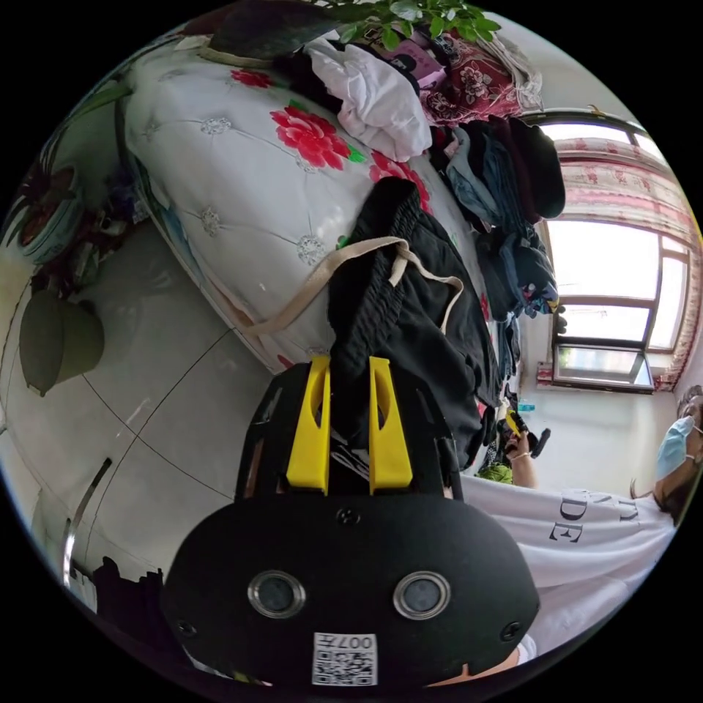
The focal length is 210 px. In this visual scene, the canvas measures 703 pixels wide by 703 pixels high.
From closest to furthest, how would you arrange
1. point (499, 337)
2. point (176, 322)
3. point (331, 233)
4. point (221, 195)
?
point (221, 195) < point (331, 233) < point (176, 322) < point (499, 337)

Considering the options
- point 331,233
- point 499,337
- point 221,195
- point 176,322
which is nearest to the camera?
point 221,195

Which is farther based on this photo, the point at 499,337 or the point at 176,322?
the point at 499,337

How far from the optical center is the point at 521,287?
0.683m

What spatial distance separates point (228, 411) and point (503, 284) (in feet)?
4.896

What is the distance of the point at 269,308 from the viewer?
0.829 ft

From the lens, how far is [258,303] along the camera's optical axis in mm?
255

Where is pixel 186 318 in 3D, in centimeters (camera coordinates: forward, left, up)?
(80.1, 83.5, 18.5)

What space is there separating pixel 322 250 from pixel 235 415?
1063mm

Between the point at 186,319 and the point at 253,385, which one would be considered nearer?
the point at 186,319

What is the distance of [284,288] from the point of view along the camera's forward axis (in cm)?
23.0

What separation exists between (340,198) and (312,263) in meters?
0.127

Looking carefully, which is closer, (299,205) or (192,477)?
(299,205)

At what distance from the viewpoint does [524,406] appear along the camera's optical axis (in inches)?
84.86

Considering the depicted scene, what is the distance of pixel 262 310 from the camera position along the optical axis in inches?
10.22

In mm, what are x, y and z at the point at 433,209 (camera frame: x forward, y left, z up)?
(456, -214, 401)

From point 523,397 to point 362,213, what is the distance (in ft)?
10.521

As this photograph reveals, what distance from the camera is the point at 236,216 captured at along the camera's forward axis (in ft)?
0.587

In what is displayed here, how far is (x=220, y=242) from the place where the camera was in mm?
198

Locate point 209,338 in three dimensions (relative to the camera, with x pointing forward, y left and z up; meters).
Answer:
(0.885, 0.736, 0.090)

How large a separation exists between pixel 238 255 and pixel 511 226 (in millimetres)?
944

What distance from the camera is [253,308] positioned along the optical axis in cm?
26.7

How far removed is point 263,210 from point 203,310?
948mm
